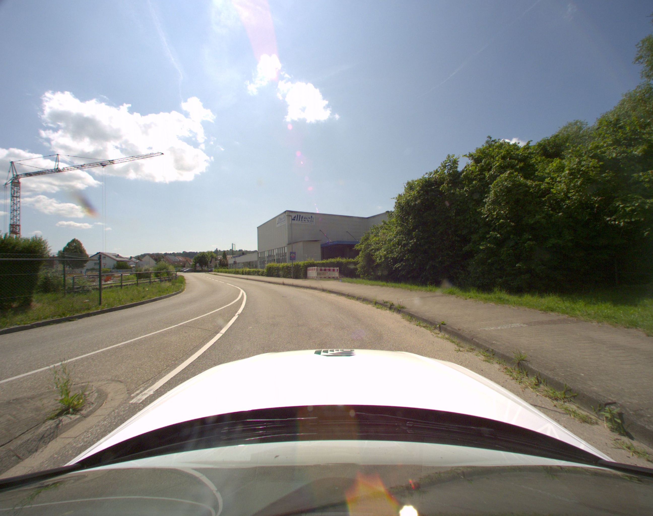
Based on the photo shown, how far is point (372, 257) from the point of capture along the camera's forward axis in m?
17.2

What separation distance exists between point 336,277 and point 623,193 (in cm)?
1751

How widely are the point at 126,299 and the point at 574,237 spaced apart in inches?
706

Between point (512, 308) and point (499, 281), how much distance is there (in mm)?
3147

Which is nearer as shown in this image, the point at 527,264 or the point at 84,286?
the point at 527,264

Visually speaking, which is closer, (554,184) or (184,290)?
(554,184)

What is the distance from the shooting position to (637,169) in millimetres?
7076

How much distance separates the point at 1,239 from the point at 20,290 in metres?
1.88

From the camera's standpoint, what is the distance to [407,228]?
13.1 m

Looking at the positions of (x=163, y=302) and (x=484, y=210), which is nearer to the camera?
(x=484, y=210)

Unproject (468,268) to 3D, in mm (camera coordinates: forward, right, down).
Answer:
(10838, 6112, 533)

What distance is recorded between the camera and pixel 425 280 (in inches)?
520

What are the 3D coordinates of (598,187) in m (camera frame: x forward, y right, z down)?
(7.02, 7.68, -1.97)

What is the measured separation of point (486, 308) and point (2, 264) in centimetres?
1527

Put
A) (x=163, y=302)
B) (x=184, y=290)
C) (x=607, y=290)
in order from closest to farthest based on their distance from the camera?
(x=607, y=290) → (x=163, y=302) → (x=184, y=290)

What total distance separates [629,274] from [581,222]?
159 inches

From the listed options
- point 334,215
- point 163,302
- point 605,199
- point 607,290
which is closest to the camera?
point 605,199

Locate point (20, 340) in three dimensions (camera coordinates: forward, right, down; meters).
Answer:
(5.70, -7.25, 1.92)

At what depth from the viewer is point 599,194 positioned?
7.92 meters

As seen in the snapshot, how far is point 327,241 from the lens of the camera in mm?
38250

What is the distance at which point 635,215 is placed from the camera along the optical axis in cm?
621

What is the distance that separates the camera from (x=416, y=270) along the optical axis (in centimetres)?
1310

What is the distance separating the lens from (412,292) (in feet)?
33.4
